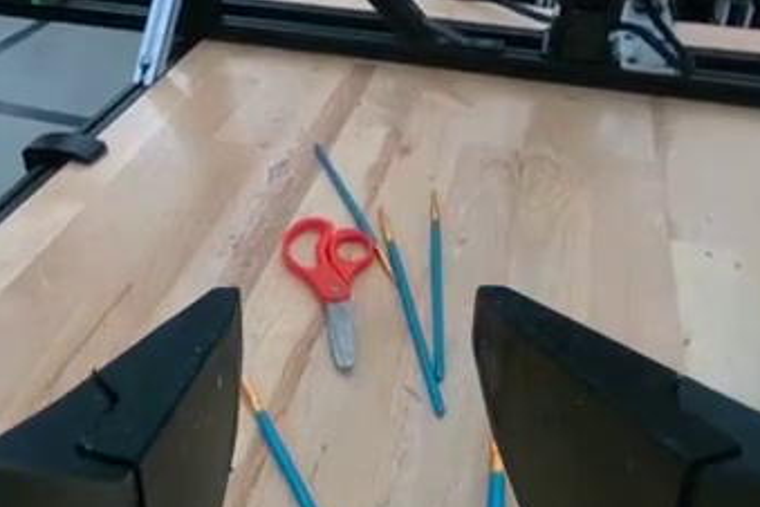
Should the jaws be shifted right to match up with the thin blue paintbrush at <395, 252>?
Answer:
Yes
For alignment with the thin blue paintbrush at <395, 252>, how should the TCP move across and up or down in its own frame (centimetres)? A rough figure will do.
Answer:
6 right / 14 down
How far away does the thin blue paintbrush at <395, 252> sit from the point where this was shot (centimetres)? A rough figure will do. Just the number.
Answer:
45
